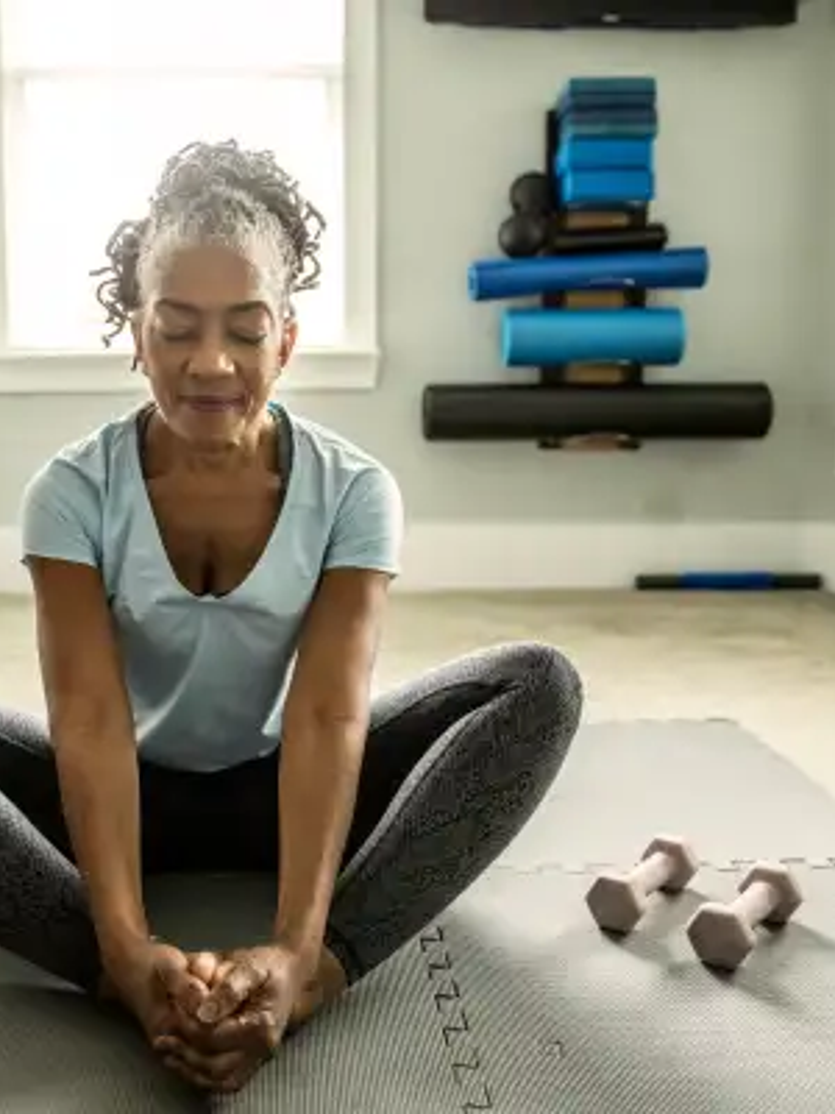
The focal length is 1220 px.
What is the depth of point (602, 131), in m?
2.939
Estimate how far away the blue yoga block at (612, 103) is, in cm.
294.1
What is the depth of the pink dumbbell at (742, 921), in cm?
116.3
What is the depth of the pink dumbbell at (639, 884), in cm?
125.3
